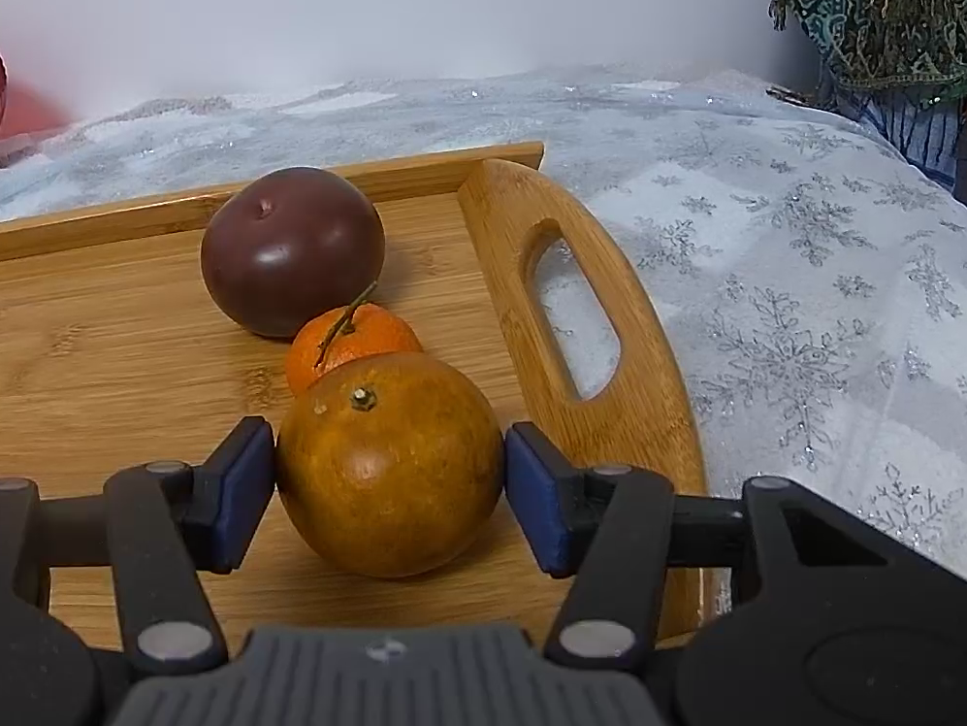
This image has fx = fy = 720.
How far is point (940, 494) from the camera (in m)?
0.160
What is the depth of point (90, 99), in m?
0.645
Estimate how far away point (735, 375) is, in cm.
21.6
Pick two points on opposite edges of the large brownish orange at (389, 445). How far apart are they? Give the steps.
Physical size: about 4.5 cm
Opposite edges: (387, 354), (394, 580)
Size in the image = sqrt((394 - 387)^2 + (580 - 354)^2) = 226 px
